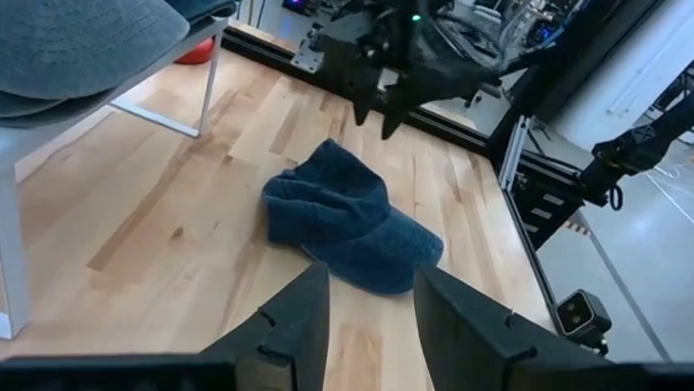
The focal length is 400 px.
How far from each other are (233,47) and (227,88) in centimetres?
13.7

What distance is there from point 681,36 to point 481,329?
12.823 feet

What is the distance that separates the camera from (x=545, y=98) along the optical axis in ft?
2.382

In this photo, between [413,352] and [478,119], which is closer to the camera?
[413,352]

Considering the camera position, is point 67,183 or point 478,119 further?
point 478,119

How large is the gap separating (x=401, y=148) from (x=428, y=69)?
26.1cm

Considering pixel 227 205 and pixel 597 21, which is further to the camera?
pixel 597 21

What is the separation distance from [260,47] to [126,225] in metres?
0.461

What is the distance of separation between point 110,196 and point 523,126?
0.677 metres

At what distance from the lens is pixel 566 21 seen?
65.1 cm

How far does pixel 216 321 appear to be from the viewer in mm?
322

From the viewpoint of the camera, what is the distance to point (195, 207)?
401 millimetres

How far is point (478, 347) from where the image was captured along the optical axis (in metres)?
0.067

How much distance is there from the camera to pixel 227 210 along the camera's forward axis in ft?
1.360

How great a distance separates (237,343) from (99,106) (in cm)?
19.9

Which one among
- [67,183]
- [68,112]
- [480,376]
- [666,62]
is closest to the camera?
[480,376]

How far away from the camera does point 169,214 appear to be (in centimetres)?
38.3

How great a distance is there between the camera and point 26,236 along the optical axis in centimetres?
31.4

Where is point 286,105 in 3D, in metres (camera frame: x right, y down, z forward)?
(-0.095, -0.140, 0.625)

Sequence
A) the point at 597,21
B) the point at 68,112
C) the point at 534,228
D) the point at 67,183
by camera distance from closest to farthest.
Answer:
the point at 68,112 < the point at 67,183 < the point at 597,21 < the point at 534,228

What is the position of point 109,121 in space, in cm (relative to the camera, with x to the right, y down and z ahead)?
(-27.1, -8.4, 44.7)

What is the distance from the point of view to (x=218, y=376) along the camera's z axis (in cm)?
3.4

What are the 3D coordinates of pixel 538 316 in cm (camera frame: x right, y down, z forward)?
(22.4, 14.2, 46.7)
